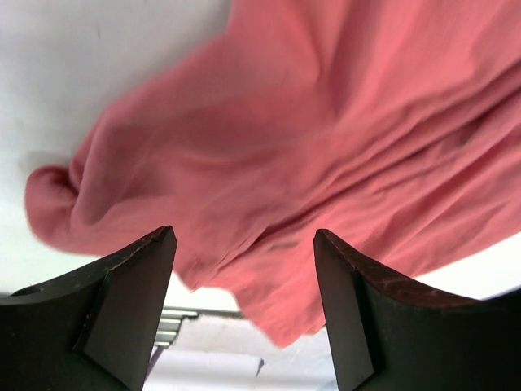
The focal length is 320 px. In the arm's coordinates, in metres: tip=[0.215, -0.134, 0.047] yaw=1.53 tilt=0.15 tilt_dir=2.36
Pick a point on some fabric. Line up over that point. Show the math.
Fabric: pixel (362, 120)
Where the gripper would land: (239, 197)
Gap right in the picture ≈ 0.055 m
Gap up in the picture ≈ 0.044 m
Picture right, in the arm's axes = (cos(yaw), sin(yaw)) = (cos(1.53), sin(1.53)) = (0.041, 0.999)
Picture up, in the arm's axes = (-sin(yaw), cos(yaw)) = (-0.999, 0.041)
Move = gap right × picture right + gap up × picture up = 0.055 × (0.041, 0.999) + 0.044 × (-0.999, 0.041) = (-0.042, 0.057) m
New position = tip + move = (0.215, -0.134) + (-0.042, 0.057) = (0.173, -0.077) m
Distance to move = √((-0.042)² + 0.057²) = 0.071 m
Lined up before moving (within 0.02 m)? 0.071 ≥ 0.02, so no
